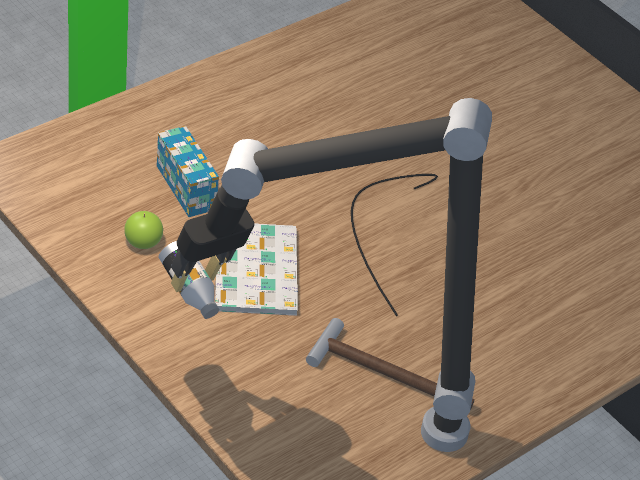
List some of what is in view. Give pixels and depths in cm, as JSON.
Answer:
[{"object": "bottle", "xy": [193, 285], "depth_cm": 282.1}, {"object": "hammer", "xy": [365, 359], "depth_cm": 307.1}]

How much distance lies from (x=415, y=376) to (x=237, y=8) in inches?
99.94

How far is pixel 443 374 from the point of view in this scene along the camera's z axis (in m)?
2.863

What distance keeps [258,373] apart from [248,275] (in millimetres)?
233

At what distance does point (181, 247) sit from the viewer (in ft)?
8.937

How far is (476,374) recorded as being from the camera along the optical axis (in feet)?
10.183

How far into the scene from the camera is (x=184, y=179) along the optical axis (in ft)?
10.762

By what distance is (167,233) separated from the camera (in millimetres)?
3281

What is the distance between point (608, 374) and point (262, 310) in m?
0.660

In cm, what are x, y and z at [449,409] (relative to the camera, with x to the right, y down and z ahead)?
(22.4, 29.3, 289.3)

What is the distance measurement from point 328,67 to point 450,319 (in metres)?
1.088

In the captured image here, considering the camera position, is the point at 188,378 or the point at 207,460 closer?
the point at 188,378

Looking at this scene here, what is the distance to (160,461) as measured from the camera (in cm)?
404.7

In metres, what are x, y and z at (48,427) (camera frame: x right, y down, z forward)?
(-0.663, 0.458, 4.085)

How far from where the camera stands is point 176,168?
3.306 metres

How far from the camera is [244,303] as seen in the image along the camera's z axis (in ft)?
10.334

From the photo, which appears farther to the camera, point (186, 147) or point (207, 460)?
point (207, 460)

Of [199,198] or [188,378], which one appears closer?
[188,378]
